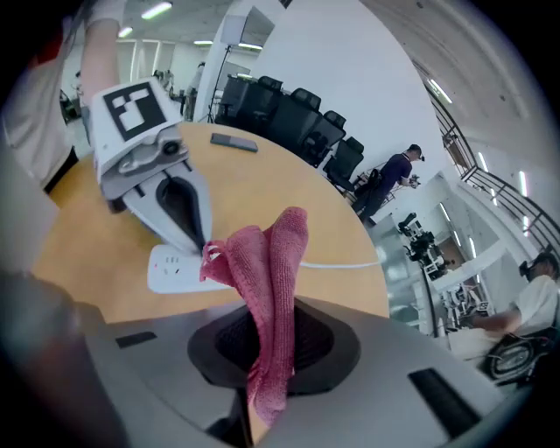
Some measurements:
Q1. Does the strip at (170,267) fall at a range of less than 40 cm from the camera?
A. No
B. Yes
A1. B

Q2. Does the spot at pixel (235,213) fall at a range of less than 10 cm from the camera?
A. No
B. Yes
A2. A

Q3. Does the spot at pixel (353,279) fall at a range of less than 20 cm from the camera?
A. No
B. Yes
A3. A

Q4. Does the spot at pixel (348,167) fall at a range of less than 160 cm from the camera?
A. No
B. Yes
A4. A

